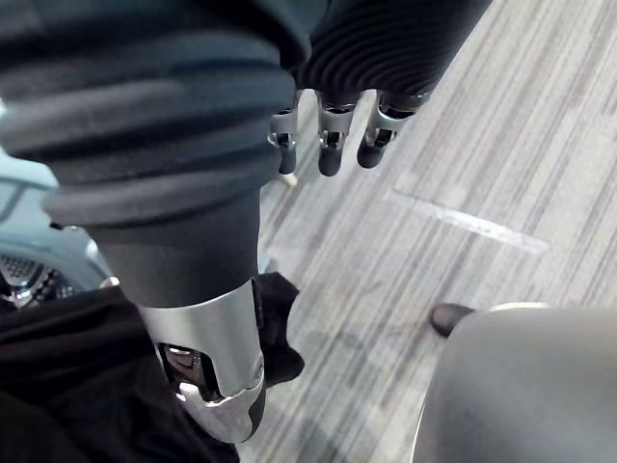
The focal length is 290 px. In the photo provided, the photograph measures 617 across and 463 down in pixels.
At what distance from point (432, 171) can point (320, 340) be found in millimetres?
419

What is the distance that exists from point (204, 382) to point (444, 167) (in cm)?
63.9

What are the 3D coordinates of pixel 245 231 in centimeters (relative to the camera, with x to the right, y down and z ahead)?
(-1.2, -0.2, 6.2)

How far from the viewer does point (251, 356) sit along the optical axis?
0.259 feet

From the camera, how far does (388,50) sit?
7.0 centimetres

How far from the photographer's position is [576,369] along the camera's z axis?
147 millimetres

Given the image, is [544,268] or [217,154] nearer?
[217,154]

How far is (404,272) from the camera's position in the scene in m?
0.582

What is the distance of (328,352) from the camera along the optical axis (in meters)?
0.591

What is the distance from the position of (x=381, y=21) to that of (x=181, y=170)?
54mm

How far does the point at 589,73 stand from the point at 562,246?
36.6 centimetres

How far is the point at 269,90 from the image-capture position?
0.055 m

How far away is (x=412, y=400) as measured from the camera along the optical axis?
54.9 cm

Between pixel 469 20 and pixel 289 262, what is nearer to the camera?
pixel 469 20

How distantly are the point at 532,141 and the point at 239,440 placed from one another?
2.359 feet

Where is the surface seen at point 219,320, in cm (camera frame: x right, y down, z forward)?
(-1.9, 1.8, 6.6)

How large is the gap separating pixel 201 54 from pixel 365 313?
1.923 ft

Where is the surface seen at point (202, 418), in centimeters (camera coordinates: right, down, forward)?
(-3.0, 5.3, 8.6)

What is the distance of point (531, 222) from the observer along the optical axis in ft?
1.804

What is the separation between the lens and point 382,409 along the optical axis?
559mm
